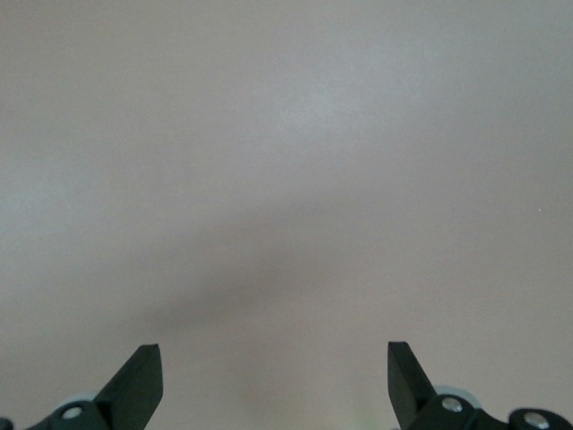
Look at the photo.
Quick one: depth of the spot at pixel (242, 200)? Use cm.
Answer:
In this image, the depth of the spot at pixel (242, 200) is roughly 59.5 centimetres.
Quick one: depth of the spot at pixel (192, 295)? Use cm.
Answer:
In this image, the depth of the spot at pixel (192, 295) is roughly 62.4 centimetres.
Quick one: depth of the spot at pixel (401, 318)? Use cm.
Answer:
In this image, the depth of the spot at pixel (401, 318) is roughly 61.9 centimetres.
Quick one: depth of the spot at pixel (40, 257)? Use cm.
Answer:
In this image, the depth of the spot at pixel (40, 257) is roughly 61.9 centimetres.
Quick one: depth of the spot at pixel (28, 409)? Use cm.
Answer:
In this image, the depth of the spot at pixel (28, 409) is roughly 66.4 centimetres.
Quick one: depth of the spot at pixel (392, 122)? Use cm.
Answer:
In this image, the depth of the spot at pixel (392, 122) is roughly 56.7 centimetres.
Give me the range from the camera to the spot at pixel (501, 29). Use cm.
Answer:
The estimated depth of the spot at pixel (501, 29) from the camera is 53.9 centimetres.
